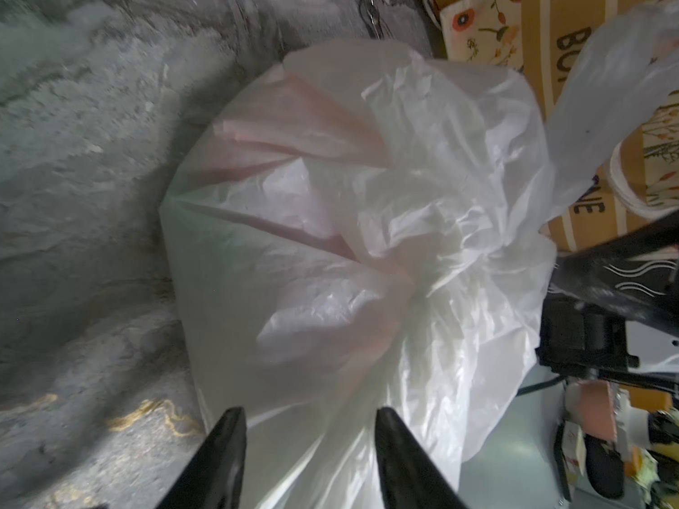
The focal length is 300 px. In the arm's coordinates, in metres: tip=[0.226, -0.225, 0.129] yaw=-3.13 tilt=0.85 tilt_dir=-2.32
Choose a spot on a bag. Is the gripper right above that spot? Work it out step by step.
Bag: pixel (364, 194)
Where the gripper would land: (187, 359)
Gap right in the image: about 0.033 m
Gap up in the image: about 0.077 m
Image right, in the arm's axes = (cos(yaw), sin(yaw)) = (cos(-3.13), sin(-3.13)) = (-1.000, -0.012)
Image up, in the arm's axes = (-sin(yaw), cos(yaw)) = (0.012, -1.000)
Move = gap right * image right + gap up * image up = 0.033 * (-1.000, -0.012) + 0.077 * (0.012, -1.000) = (-0.032, -0.077) m
Target = tip + move = (0.226, -0.225) + (-0.032, -0.077) = (0.194, -0.302) m
Distance to move = sqrt((-0.032)^2 + (-0.077)^2) = 0.083 m
Lined up (within 0.02 m)? 0.083 >= 0.02, so no
